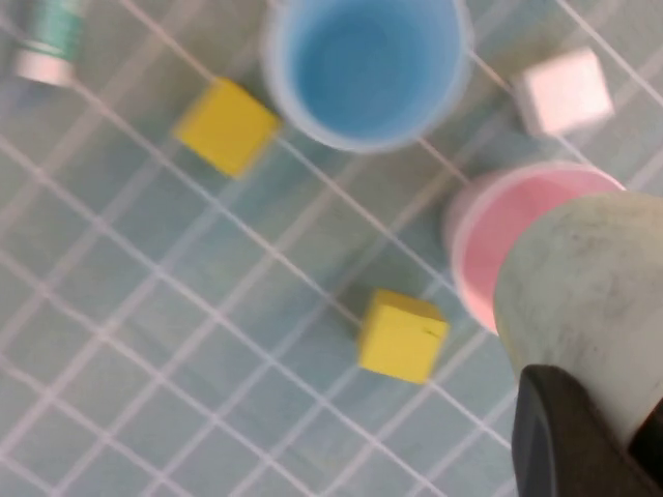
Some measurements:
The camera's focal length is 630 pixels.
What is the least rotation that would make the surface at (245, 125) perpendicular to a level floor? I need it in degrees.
87
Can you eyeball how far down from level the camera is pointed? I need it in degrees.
81
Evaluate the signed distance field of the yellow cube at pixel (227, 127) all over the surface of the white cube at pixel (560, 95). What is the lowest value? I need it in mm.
117
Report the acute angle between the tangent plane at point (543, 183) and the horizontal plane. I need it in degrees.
13
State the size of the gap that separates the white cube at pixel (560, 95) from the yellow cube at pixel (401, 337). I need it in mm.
99
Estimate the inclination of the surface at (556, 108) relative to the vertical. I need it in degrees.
86
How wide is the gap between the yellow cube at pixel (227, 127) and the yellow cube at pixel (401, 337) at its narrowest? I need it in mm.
91
